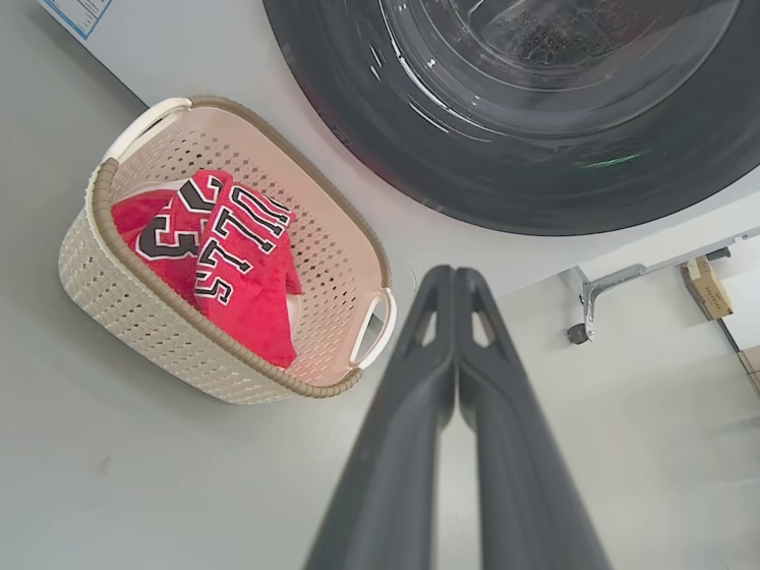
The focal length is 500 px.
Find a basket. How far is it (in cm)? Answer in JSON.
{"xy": [348, 281], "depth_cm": 56.0}
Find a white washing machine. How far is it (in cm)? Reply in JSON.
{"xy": [615, 98], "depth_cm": 47.1}
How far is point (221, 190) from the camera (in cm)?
44.0
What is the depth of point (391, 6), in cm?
44.3
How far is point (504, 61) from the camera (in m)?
0.488
